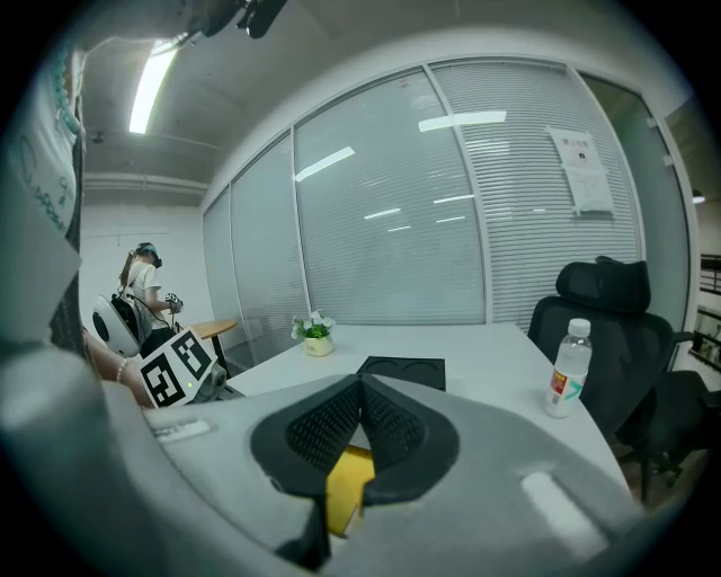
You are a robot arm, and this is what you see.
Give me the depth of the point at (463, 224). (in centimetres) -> About 74.9 cm from the camera.
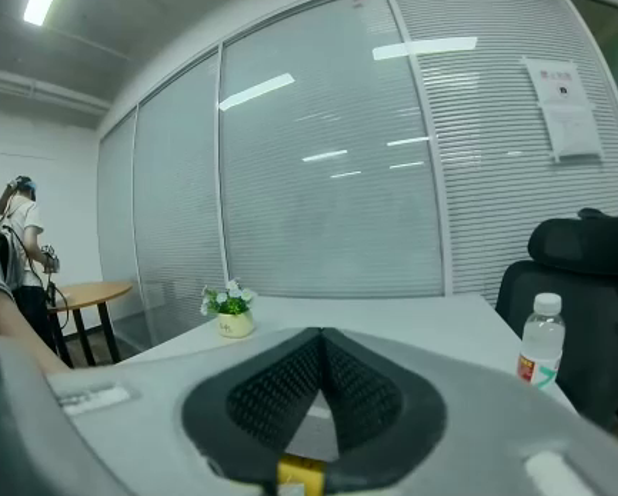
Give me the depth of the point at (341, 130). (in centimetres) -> About 89.0 cm from the camera.
